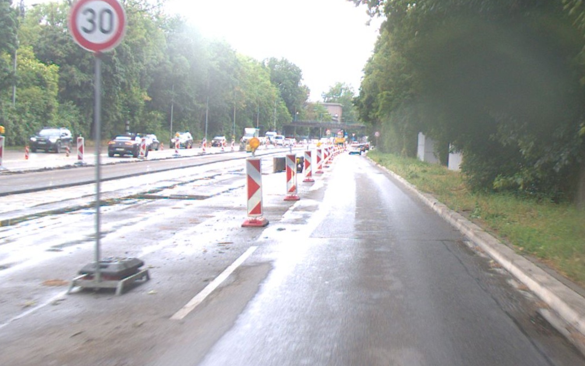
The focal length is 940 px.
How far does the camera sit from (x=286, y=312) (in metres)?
8.92

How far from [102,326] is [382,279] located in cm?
378

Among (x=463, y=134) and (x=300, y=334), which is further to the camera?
(x=463, y=134)

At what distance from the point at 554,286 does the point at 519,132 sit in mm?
10503

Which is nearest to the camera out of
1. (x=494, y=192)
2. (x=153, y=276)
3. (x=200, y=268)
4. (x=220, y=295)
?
(x=220, y=295)

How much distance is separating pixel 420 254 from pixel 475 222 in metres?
4.19

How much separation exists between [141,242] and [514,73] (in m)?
8.51

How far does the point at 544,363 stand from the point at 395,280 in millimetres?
4294

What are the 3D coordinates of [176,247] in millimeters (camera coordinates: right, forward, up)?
(-1723, 14478, -908)

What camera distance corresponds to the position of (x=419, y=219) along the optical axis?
19.9 m

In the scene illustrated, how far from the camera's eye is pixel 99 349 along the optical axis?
7288 mm

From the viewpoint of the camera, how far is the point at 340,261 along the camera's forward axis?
41.1ft

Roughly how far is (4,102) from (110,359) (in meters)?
61.2

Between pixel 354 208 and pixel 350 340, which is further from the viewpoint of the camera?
pixel 354 208

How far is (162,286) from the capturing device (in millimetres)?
10260

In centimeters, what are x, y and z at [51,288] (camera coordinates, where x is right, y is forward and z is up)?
(-251, 1028, -105)

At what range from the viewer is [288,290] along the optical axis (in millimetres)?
10208

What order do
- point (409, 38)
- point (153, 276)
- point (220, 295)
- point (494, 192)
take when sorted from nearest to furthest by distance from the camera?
point (220, 295)
point (153, 276)
point (494, 192)
point (409, 38)

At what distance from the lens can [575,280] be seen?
10243mm

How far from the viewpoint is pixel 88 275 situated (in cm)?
1020

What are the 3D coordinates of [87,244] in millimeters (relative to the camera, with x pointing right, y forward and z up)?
(-3054, 14638, -870)

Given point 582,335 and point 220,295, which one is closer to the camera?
point 582,335

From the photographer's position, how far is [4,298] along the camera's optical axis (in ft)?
31.4
